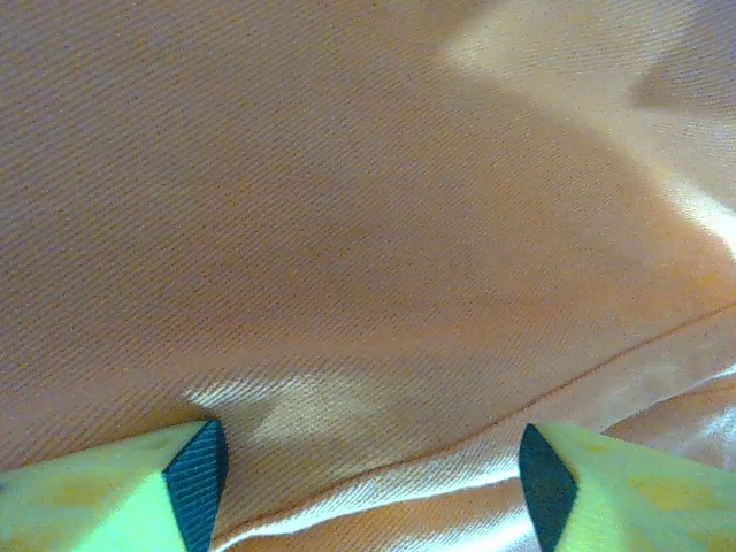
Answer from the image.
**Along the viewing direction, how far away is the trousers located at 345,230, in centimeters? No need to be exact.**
about 11cm

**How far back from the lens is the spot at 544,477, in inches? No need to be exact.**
about 3in

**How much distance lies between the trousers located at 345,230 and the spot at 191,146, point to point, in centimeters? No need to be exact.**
about 4cm

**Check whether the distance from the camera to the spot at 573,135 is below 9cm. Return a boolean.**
false

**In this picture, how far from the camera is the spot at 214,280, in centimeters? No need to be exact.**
about 10cm

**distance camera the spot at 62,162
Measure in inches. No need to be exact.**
about 3in

